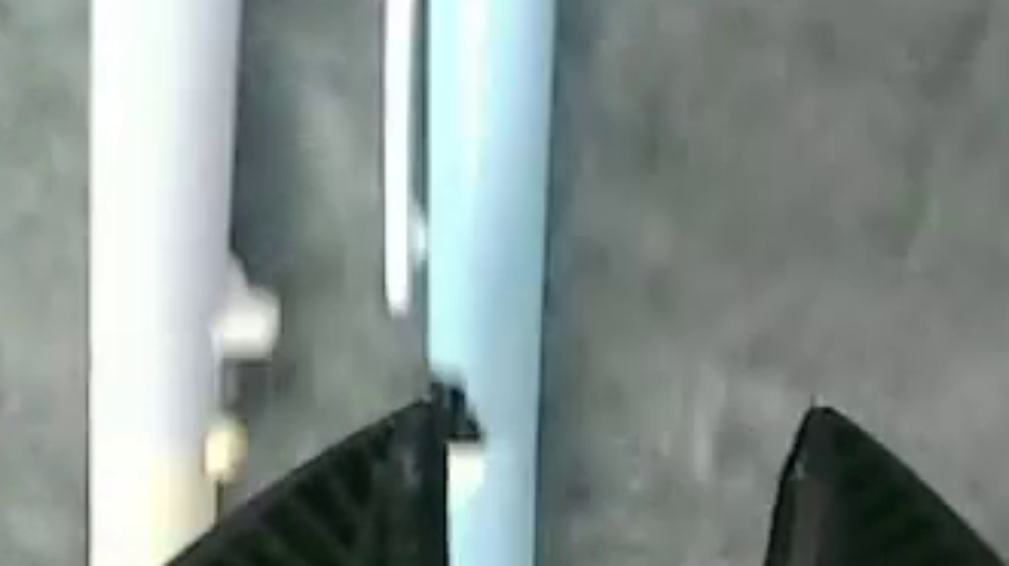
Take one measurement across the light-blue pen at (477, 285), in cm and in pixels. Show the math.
Actual size ~ 1.7 cm
Opposite edges: (387, 282), (543, 288)
Size in the image = sqrt((543 - 387)**2 + (288 - 282)**2) = 156 px
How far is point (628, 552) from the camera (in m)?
0.15
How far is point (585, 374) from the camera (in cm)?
14.4
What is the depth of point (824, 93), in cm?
13.2
